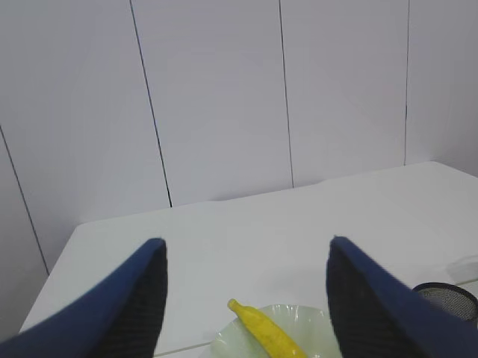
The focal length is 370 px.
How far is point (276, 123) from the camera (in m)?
1.108
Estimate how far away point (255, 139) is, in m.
1.113
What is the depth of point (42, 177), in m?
1.045
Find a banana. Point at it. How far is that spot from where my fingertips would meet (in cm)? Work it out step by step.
Where the fingertips would meet: at (246, 263), depth ≈ 12.0 cm
Banana: at (269, 333), depth ≈ 53.6 cm
Ahead = object depth − fingertip depth = 53.6 − 12.0 = 41.6 cm
Right of the fingertips ≈ 4.0 cm
Down from the fingertips ≈ 21.0 cm
Distance = √(ahead² + right² + down²) = √(41.6² + 4.0² + 21.0²) = 46.8 cm
